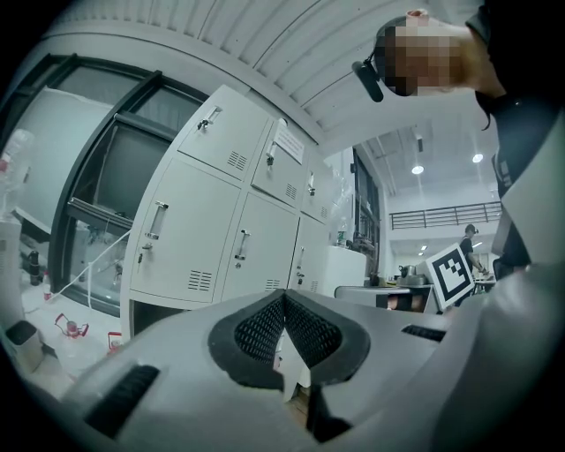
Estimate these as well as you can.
<question>Estimate, in the real 3D scene, the distance from the surface at x=343, y=139 to the surface at x=206, y=282. A rough figure will do. Don't use digits.</question>
<answer>two thousand fifty-seven millimetres</answer>
<question>Report the depth value at the surface at x=206, y=282. A rough figure will do. Don't use digits.</question>
<answer>three hundred eighty-one millimetres</answer>
<question>which one closer to camera, the surface at x=312, y=264 or the surface at x=392, y=161?</question>
<answer>the surface at x=312, y=264</answer>
<question>the depth at the surface at x=343, y=139? A rough figure will do. Don't use digits.</question>
<answer>one thousand five hundred twenty-six millimetres</answer>
